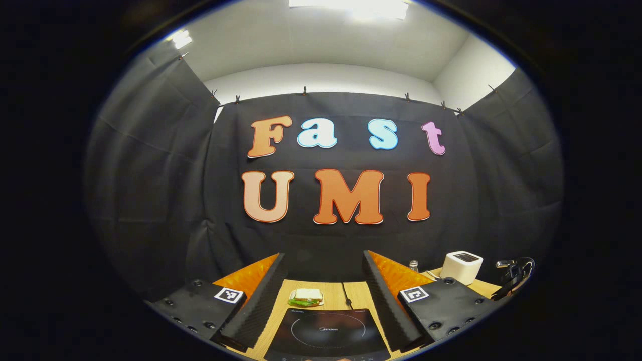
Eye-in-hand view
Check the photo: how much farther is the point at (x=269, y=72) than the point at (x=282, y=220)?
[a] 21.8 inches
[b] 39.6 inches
b
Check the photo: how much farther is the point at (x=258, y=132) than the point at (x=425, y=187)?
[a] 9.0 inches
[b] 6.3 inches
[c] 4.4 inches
c
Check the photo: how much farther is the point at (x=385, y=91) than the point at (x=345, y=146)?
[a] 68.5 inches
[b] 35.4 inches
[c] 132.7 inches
b
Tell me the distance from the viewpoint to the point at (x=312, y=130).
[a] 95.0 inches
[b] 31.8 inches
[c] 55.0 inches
b
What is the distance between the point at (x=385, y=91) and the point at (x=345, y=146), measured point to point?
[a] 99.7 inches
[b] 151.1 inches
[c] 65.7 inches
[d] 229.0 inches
c
